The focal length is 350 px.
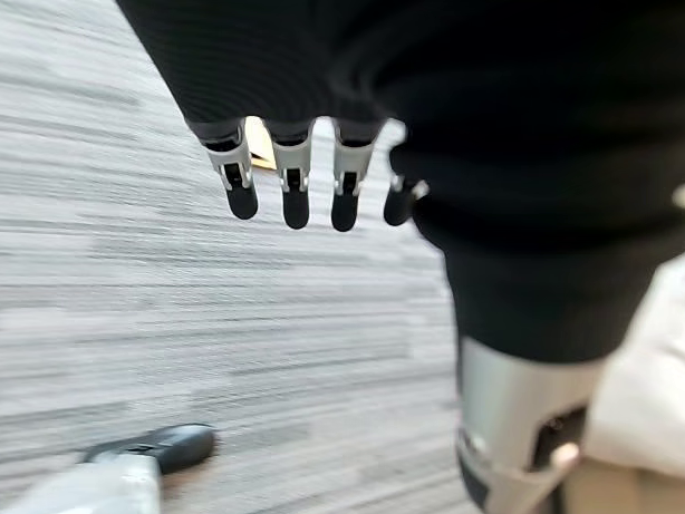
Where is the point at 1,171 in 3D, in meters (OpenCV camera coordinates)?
(-0.501, -0.126, 0.527)

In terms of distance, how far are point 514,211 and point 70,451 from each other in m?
0.654

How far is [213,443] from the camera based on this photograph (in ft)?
1.774

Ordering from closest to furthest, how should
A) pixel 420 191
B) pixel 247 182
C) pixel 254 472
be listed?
pixel 420 191 → pixel 247 182 → pixel 254 472

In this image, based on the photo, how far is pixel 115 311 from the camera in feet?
1.793

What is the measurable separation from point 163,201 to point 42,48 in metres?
0.302

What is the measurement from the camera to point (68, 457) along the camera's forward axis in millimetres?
479

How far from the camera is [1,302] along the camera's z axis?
48.9cm

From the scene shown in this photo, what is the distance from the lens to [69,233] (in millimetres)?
545

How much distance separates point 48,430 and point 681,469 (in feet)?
3.329

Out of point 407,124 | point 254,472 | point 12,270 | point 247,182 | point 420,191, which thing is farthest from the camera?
point 254,472

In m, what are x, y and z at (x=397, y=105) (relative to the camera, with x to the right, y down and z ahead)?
(0.010, -0.029, 0.067)

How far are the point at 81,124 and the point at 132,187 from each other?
12.3 centimetres

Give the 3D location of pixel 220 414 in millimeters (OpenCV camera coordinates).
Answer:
(-205, 265, 576)

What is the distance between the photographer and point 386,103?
7.0 cm

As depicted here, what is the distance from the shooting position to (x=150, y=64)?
2.159 feet

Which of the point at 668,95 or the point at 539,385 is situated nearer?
the point at 668,95

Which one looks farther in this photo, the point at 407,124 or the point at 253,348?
the point at 253,348

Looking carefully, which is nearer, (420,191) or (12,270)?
(420,191)

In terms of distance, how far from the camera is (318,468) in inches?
24.62

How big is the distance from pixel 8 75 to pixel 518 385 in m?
0.798

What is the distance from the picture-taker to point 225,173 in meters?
0.143

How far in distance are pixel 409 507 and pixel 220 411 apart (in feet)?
1.472
